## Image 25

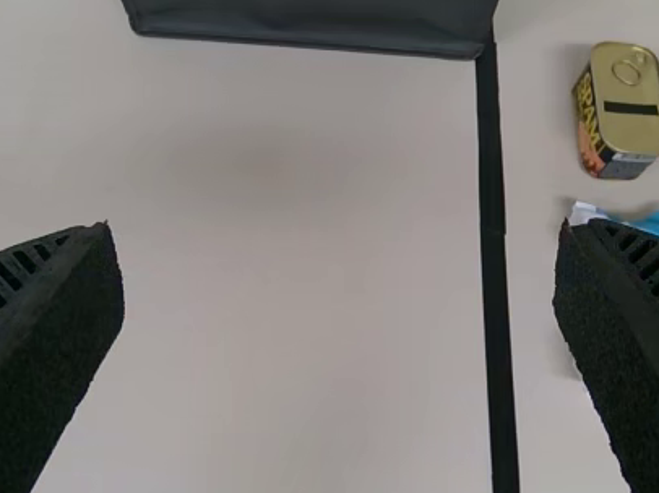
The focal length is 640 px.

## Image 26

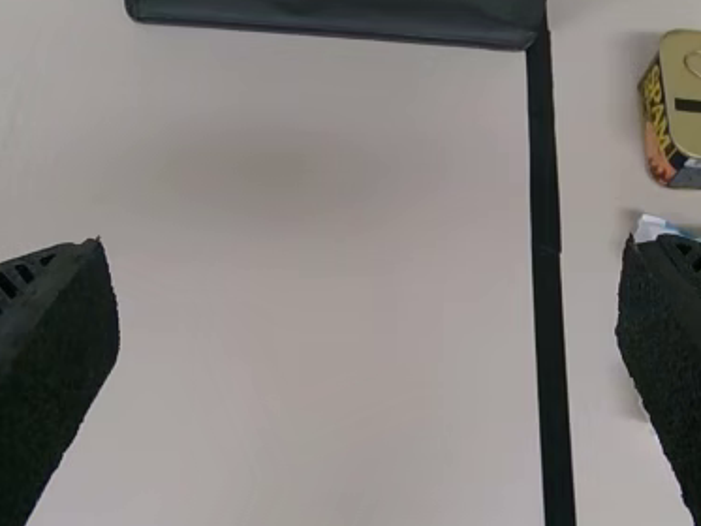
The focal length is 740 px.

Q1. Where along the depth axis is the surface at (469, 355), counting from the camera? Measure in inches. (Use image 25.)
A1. ~17.1 inches

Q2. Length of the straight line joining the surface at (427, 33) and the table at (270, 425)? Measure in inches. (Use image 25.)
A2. ~12.6 inches

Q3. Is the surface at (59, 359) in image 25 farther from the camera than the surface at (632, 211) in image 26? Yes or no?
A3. no

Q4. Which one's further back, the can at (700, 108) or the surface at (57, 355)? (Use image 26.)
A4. the can at (700, 108)

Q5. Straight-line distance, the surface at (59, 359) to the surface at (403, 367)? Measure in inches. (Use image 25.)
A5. ~13.9 inches

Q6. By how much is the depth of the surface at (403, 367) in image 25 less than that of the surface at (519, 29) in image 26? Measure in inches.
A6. 2.9 inches

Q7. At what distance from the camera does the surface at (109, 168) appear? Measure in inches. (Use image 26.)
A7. ~19.3 inches

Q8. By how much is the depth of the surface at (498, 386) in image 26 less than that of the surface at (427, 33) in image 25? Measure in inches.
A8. 2.6 inches

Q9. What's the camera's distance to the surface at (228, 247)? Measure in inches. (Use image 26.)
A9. ~18.5 inches

